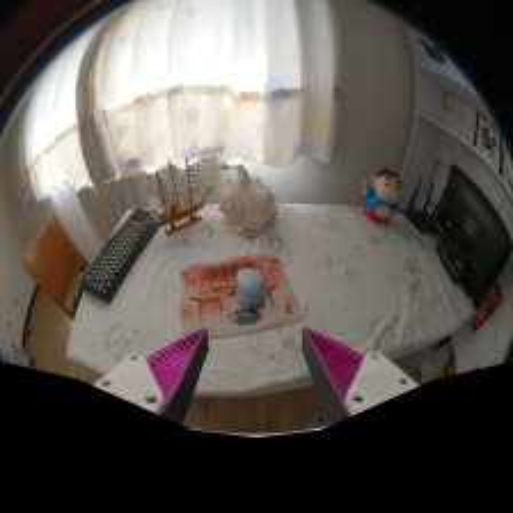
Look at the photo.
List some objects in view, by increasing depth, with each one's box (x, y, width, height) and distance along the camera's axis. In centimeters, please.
- blue computer mouse: [236, 268, 30, 39]; 41.4 cm
- black keyboard: [80, 208, 78, 94]; 41.9 cm
- red mouse pad: [181, 254, 121, 85]; 45.9 cm
- large conch shell: [220, 165, 57, 71]; 55.2 cm
- wooden model ship: [153, 160, 60, 76]; 56.1 cm
- cartoon boy figurine: [362, 169, 39, 55]; 57.0 cm
- white radiator: [76, 174, 73, 69]; 78.6 cm

